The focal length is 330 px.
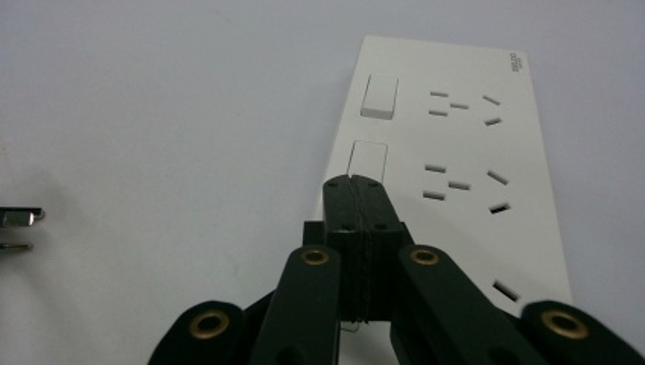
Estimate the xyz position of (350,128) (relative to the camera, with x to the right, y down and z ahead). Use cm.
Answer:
(1.2, -2.3, 14.2)

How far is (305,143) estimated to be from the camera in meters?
0.169

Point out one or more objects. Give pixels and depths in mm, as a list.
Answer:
- white power strip (449, 160): 130 mm

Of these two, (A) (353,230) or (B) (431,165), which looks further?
(B) (431,165)

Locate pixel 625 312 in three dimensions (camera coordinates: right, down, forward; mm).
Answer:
(110, 47, 119)

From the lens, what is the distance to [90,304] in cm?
12.7

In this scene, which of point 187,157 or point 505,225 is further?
point 187,157

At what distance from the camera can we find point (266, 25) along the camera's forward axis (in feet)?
0.766

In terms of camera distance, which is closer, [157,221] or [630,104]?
[157,221]

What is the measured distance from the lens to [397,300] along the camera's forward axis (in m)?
0.075

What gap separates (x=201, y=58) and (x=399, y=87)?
13.3cm

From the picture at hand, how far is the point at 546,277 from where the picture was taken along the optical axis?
0.339 ft

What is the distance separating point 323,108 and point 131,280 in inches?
4.82

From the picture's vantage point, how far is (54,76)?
0.208 meters

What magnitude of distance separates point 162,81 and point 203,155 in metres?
0.071

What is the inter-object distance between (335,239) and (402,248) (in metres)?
0.015

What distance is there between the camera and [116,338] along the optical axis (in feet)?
0.393

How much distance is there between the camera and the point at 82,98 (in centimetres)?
19.6
